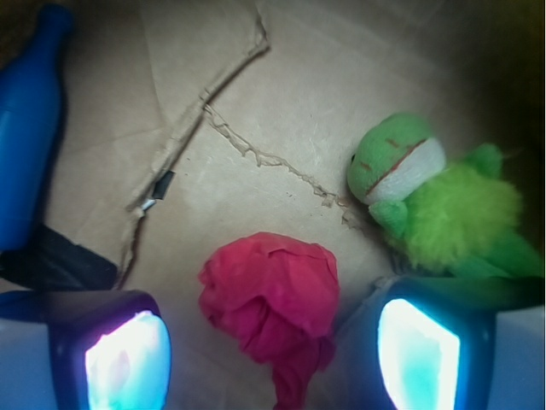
Now determine: the spot at x=42, y=234 or the fuzzy green plush toy at pixel x=444, y=200, which is farther from the camera?
The spot at x=42, y=234, I'd say.
What depth would a depth sensor at the camera report for the red paper at pixel x=270, y=294?
Around 77 millimeters.
Guess how far the spot at x=24, y=110 is from the lens.
That's 106 millimeters.
